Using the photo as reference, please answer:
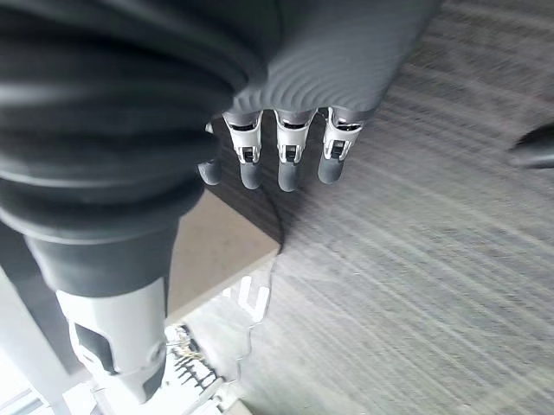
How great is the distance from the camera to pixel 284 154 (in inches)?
8.02

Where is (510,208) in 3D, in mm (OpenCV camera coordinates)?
(468, -24, 513)

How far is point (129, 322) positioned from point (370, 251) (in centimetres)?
75.7

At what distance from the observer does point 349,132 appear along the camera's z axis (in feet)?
0.52

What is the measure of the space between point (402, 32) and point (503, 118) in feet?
1.86

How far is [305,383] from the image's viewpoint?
4.066ft

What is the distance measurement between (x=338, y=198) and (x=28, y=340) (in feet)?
2.30

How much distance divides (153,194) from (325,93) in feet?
0.25

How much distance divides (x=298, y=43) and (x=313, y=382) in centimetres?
136.5

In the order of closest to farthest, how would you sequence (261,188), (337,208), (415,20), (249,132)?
1. (415,20)
2. (249,132)
3. (337,208)
4. (261,188)

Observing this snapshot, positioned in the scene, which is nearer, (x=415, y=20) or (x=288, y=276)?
(x=415, y=20)

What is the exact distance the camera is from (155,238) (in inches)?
2.53

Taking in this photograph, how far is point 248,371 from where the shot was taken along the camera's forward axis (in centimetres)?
161.1

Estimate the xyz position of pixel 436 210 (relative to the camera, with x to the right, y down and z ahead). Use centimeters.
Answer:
(38.2, -2.4, 60.1)

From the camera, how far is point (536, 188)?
18.78 inches

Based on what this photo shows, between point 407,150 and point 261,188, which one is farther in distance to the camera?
point 261,188

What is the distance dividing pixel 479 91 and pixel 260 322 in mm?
1164

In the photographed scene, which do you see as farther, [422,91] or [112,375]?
[422,91]

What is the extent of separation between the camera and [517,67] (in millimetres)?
435

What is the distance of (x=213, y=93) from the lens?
5.6 cm

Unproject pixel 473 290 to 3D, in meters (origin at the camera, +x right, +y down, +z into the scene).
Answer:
(0.472, 0.156, 0.609)

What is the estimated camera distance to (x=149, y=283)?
0.07 meters

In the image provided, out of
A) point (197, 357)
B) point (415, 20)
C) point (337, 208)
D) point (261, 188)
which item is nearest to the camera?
point (415, 20)
